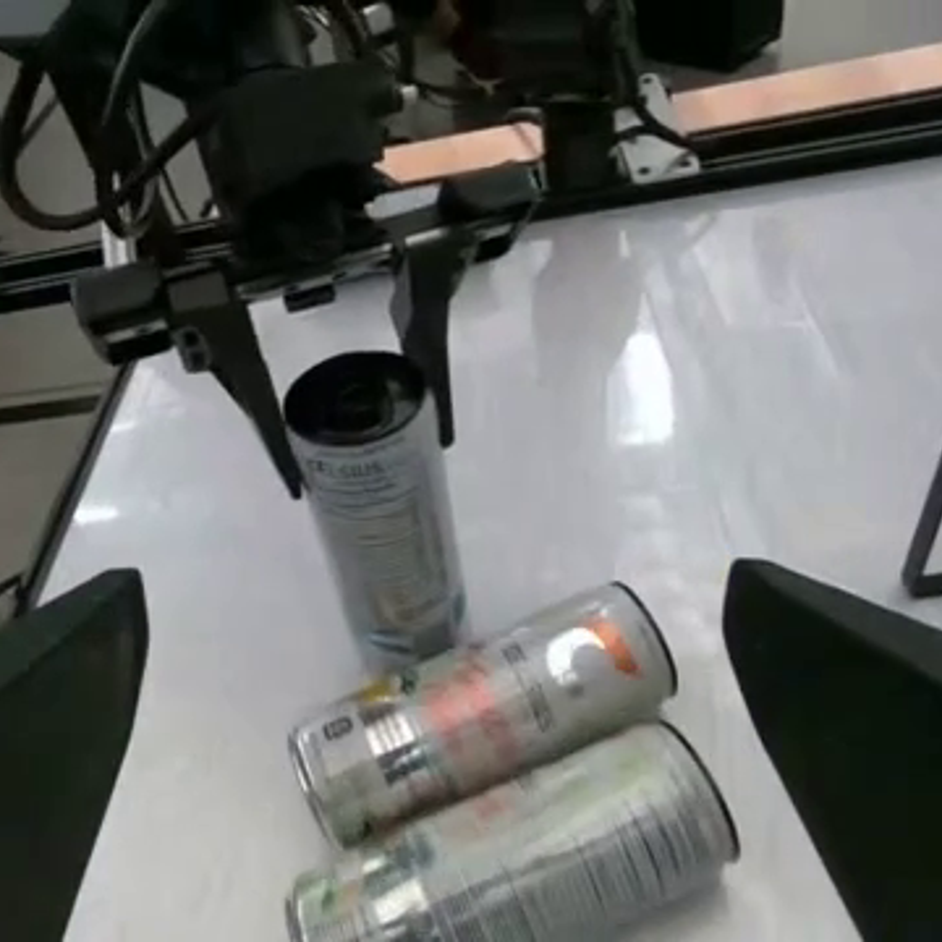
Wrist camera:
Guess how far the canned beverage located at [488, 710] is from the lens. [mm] About 327 millimetres.
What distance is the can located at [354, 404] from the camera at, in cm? The can located at [354, 404] sits about 31.3 centimetres away.
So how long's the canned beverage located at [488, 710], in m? Around 0.153 metres, longest side.
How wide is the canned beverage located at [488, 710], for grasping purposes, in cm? 5.4 centimetres wide.
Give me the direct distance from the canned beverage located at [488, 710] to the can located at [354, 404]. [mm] Just about 129 millimetres.
